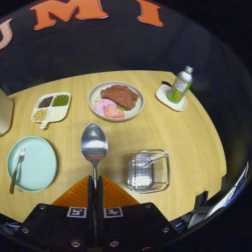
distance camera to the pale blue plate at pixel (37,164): 25.5 cm
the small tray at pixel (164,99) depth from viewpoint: 46.1 cm
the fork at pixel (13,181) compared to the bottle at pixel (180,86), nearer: the fork
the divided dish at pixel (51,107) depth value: 37.0 cm
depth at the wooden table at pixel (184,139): 37.6 cm
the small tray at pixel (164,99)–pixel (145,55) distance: 35.1 cm
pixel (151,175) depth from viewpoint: 28.4 cm
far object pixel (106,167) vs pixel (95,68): pixel (95,68)
